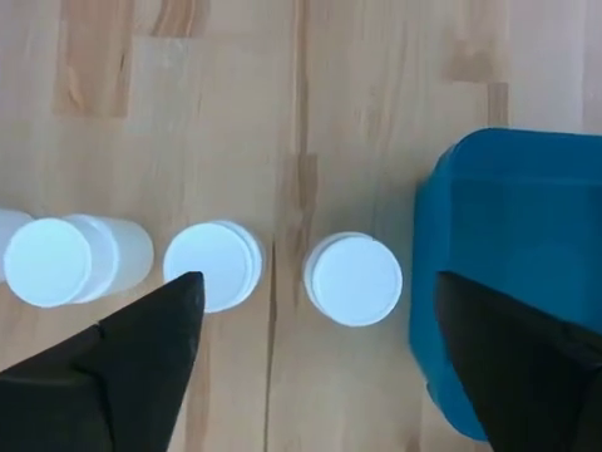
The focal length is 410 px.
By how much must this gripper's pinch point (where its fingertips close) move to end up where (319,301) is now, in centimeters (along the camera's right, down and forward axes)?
(0.0, 1.3, 5.6)

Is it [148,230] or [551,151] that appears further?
[148,230]

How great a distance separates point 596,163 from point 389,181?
102mm

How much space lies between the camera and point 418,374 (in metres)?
0.236

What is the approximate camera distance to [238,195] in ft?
0.771

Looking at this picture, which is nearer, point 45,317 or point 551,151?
point 551,151

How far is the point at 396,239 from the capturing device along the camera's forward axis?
238mm

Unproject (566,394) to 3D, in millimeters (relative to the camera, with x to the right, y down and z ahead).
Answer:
(41, 26, 63)

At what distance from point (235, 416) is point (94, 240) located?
130mm

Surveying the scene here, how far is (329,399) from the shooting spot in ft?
0.767

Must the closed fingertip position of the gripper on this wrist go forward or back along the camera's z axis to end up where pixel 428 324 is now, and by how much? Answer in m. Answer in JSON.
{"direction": "forward", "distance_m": 0.087}

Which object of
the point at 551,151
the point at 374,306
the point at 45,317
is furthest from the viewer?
the point at 45,317

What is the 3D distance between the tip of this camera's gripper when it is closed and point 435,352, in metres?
0.099

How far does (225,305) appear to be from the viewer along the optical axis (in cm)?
16.4

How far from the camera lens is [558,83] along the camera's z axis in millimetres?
244

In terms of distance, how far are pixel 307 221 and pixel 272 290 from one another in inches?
1.75

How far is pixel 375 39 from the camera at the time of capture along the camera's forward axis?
24.1cm

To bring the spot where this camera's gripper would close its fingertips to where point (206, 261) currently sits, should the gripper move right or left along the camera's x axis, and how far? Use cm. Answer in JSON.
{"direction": "left", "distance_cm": 4.6}

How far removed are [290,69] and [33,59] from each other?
152mm

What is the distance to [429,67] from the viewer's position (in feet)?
0.793

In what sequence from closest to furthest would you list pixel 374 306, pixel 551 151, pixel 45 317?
pixel 374 306, pixel 551 151, pixel 45 317

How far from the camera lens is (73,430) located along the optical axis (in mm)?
52

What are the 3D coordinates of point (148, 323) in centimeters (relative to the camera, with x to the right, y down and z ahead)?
(-2.9, 1.8, 7.6)

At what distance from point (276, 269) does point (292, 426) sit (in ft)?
0.295

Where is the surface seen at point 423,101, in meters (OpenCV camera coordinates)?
(0.072, -0.073, 0.241)

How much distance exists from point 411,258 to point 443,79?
10.7 cm

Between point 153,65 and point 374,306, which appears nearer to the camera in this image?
point 374,306
